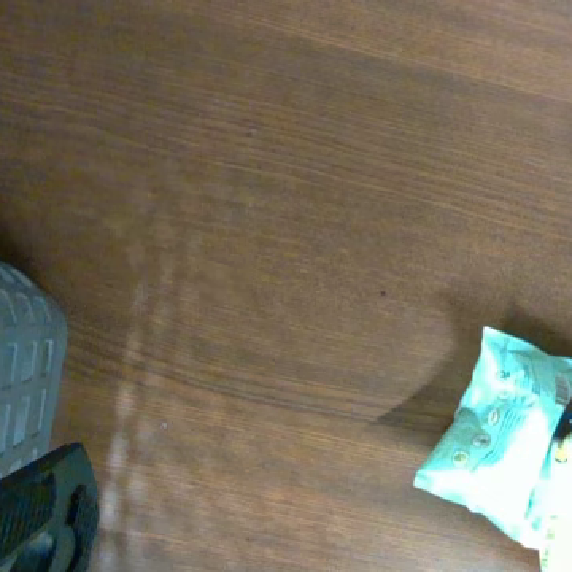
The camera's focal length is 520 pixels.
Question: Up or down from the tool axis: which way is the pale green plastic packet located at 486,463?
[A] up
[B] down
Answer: [B] down

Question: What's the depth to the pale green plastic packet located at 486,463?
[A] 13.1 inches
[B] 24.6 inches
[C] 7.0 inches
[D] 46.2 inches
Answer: [A] 13.1 inches

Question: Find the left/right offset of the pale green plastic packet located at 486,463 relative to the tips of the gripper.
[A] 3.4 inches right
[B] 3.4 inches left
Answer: [A] 3.4 inches right

